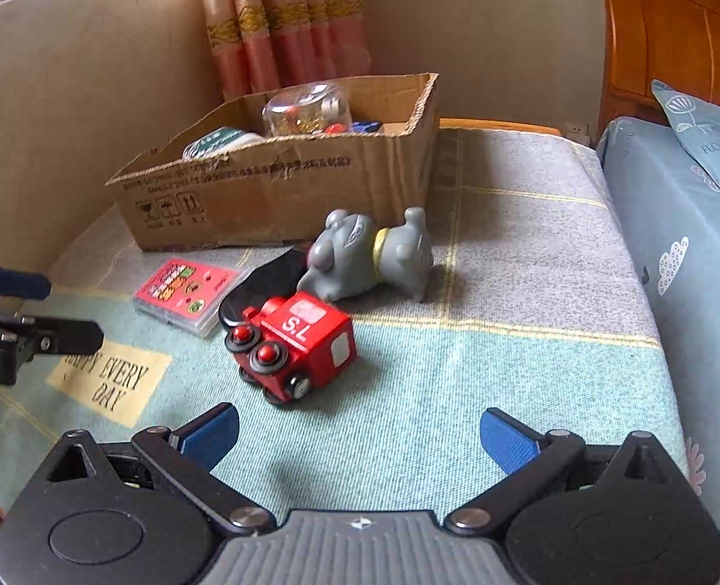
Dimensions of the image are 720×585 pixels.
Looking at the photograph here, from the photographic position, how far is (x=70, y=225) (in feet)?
1.220

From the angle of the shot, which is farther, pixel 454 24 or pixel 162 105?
pixel 454 24

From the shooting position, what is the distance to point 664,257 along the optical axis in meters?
0.550

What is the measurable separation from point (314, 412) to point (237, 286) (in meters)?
0.100

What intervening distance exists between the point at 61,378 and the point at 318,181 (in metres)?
0.232

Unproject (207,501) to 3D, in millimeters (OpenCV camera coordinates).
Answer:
(-29, 38, 58)

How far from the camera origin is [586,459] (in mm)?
76

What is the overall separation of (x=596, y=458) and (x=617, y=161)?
3.385ft

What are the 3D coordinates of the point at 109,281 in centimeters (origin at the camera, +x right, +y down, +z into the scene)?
(-22.5, -1.4, 28.3)

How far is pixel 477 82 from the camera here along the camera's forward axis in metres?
1.046

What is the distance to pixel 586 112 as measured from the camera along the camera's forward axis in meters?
0.985

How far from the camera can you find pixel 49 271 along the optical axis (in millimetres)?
324

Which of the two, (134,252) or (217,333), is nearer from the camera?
(217,333)

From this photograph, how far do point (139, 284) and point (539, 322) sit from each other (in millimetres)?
290

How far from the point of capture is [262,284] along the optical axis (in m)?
0.224

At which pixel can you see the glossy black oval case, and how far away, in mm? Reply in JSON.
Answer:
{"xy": [263, 289], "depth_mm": 220}

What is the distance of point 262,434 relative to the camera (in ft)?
0.532

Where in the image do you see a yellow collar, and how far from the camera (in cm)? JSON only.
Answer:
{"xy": [377, 254], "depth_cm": 19.9}

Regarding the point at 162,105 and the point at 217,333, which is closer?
the point at 217,333
